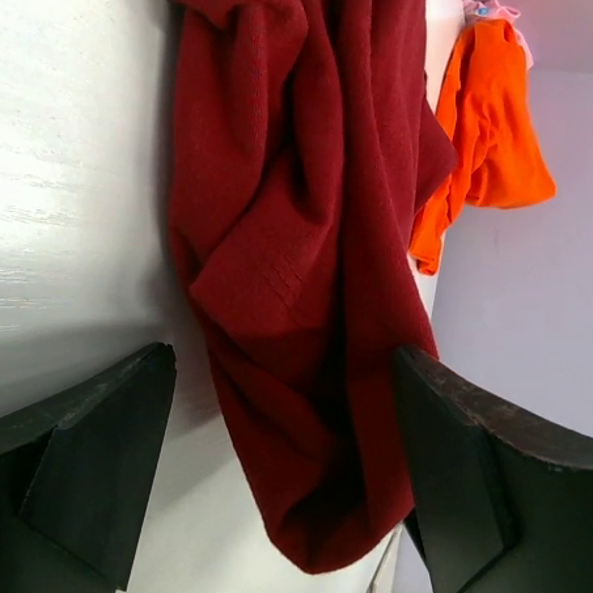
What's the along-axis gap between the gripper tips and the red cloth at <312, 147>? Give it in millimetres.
40 mm
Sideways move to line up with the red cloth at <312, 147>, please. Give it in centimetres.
1.0 cm to the right
